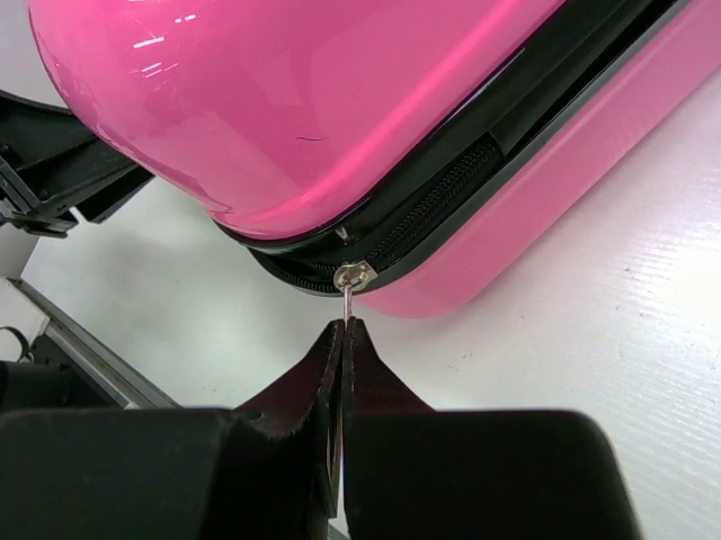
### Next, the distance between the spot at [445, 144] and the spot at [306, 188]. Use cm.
5

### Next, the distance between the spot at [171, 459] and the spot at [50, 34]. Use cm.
11

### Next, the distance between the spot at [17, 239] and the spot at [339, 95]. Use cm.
69

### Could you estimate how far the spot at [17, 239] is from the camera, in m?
0.62

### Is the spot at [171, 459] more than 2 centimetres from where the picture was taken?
yep

